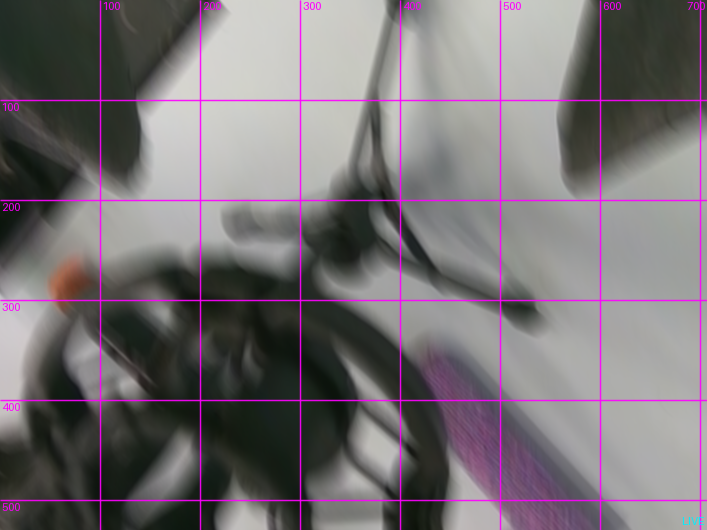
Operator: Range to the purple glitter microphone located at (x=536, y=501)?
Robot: 42.9 centimetres
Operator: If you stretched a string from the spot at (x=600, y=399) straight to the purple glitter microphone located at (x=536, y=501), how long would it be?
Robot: 7.3 centimetres
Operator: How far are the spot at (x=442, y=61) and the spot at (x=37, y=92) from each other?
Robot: 28.8 centimetres
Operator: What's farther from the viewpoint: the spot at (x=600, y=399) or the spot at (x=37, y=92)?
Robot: the spot at (x=600, y=399)
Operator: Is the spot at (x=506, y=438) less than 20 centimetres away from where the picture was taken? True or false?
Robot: false
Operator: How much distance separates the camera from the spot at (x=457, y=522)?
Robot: 52.0 centimetres
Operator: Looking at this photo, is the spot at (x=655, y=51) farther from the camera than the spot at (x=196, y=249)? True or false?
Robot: false
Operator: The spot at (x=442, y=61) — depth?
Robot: 35.9 centimetres
